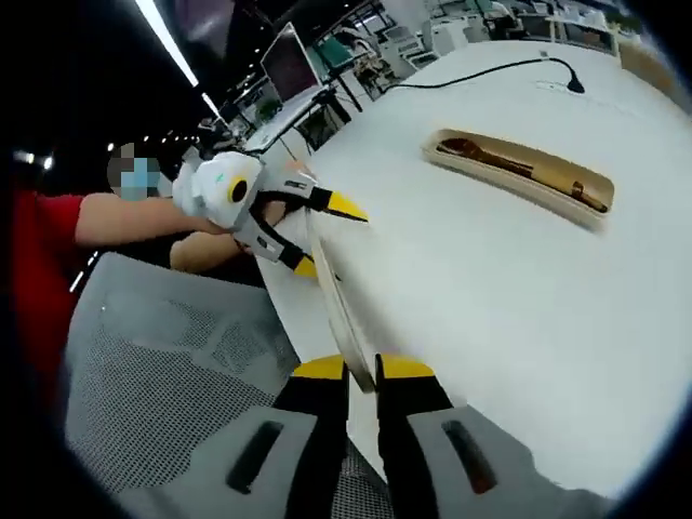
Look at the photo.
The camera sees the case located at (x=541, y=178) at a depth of 6in.
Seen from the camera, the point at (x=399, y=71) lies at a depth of 110in.
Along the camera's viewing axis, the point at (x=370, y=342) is 7in out.
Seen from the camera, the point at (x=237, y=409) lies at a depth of 6in.
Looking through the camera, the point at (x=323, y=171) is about 18in away.
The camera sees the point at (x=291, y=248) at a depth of 9in.
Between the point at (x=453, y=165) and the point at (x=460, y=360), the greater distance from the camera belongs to the point at (x=453, y=165).
